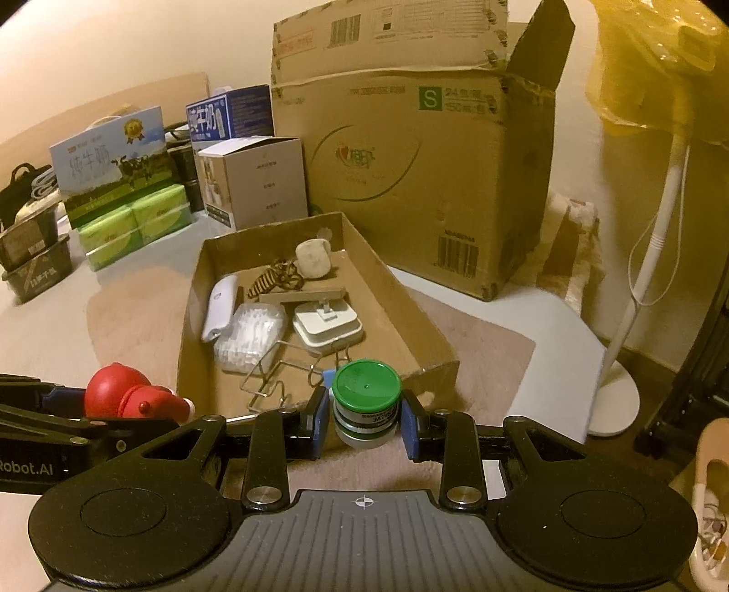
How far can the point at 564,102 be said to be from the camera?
2.114ft

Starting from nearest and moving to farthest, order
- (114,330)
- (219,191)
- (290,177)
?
(114,330)
(219,191)
(290,177)

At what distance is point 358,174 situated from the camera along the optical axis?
442 millimetres

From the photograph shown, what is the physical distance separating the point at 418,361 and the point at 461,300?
0.13 metres

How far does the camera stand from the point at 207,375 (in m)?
0.32

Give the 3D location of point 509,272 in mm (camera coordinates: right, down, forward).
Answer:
(202, -59, 439)

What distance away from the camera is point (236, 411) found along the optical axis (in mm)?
293

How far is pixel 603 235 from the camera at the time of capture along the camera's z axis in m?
0.76

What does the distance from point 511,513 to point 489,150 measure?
13.66 inches

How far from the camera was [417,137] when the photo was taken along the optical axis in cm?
35.4

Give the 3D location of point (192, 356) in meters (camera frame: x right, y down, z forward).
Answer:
(-0.159, 0.039, 0.286)

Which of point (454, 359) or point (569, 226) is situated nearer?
point (454, 359)

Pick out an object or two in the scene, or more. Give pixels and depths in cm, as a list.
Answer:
- smaller white box (260,182): 46.3 cm
- large cardboard carton (410,173): 38.7 cm
- small green-lidded jar (366,401): 12.2 cm

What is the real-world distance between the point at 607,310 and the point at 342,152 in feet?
2.96

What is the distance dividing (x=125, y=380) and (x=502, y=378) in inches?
12.13

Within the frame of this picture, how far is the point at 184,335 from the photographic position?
284 millimetres

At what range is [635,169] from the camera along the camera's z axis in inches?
23.44
